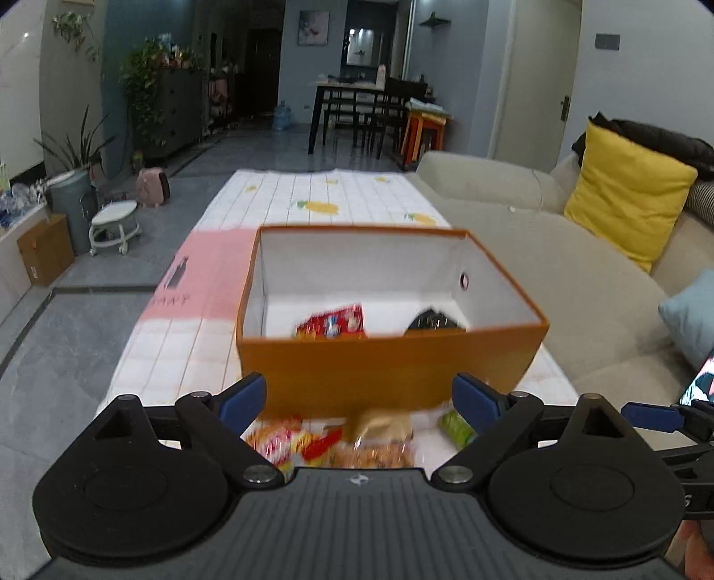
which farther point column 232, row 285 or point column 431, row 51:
Point column 431, row 51.
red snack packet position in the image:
column 333, row 324
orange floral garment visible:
No.
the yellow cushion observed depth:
78 centimetres.
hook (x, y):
No hook visible.
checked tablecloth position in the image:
column 321, row 196
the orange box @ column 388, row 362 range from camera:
28 centimetres.
